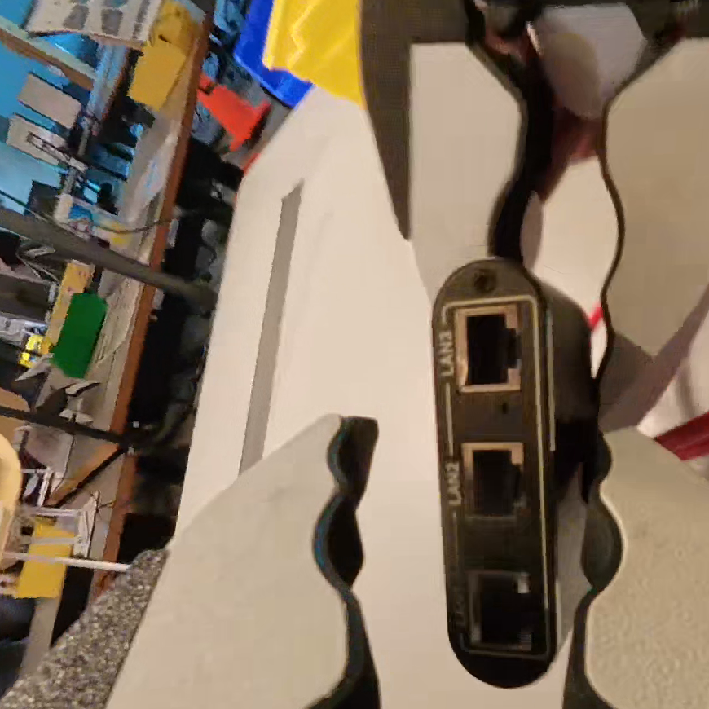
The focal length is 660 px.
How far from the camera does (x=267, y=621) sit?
79 mm

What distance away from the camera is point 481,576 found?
111mm

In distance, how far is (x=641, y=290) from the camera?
14.1cm

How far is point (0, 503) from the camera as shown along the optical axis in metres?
0.549

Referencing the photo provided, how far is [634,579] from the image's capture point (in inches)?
3.03

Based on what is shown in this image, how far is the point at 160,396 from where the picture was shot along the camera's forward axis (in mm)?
1984
